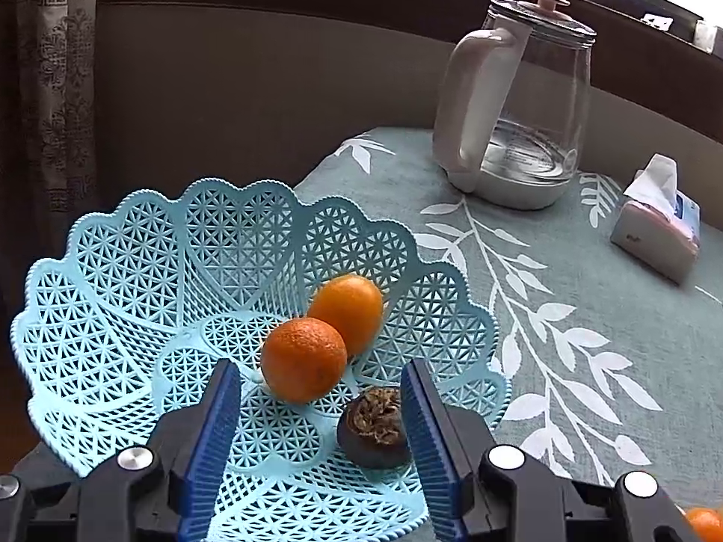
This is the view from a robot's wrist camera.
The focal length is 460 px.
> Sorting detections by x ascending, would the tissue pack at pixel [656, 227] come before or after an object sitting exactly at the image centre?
after
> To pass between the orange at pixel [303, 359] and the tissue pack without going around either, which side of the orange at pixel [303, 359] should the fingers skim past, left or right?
right
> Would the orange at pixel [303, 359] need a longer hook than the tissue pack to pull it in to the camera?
no
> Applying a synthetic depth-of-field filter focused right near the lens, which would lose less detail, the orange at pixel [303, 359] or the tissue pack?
the orange
